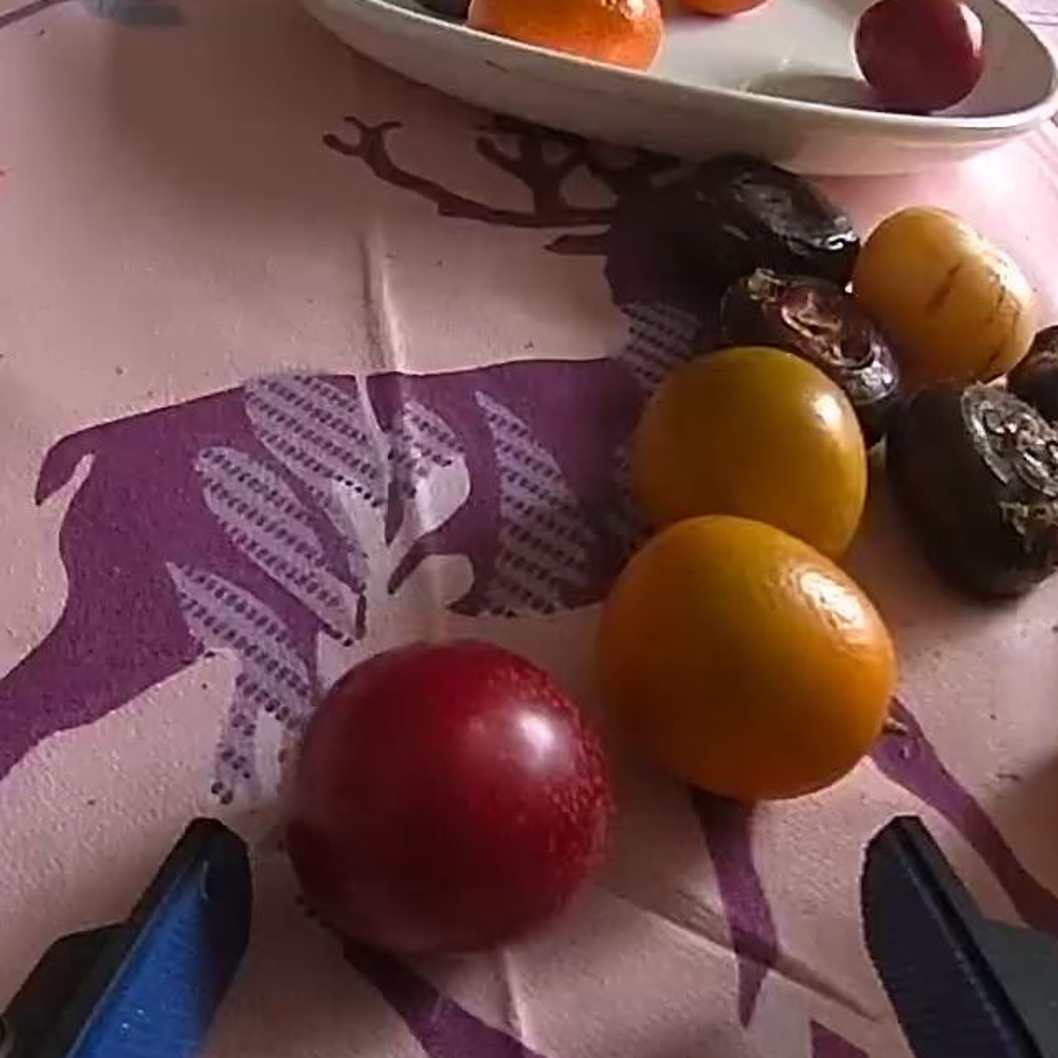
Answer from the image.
[request] Cutting a strip off one side of this photo to lose the large orange at x=746, y=664 but keep the small orange at x=571, y=2, which side should I cut, left or right?
[reply] right
[request] If this photo were turned upside down, which would then appear higher in it: the small orange at x=571, y=2 or the large orange at x=746, y=664?
[reply] the large orange
[request] If a cloth is pulled across the picture starting from the left edge, which gets covered first: the large orange at x=746, y=664 or the small orange at x=571, y=2?
[reply] the small orange
[request] Suppose a depth sensor read the large orange at x=746, y=664 as exactly as far away as the small orange at x=571, y=2, and the reading for the small orange at x=571, y=2 was accurate. Was the reading for the large orange at x=746, y=664 too high or too low?
[reply] too high
[request] If a radar at the camera scanned the scene, which of the large orange at x=746, y=664 or the small orange at x=571, y=2 would give the shorter echo delay?
[reply] the large orange
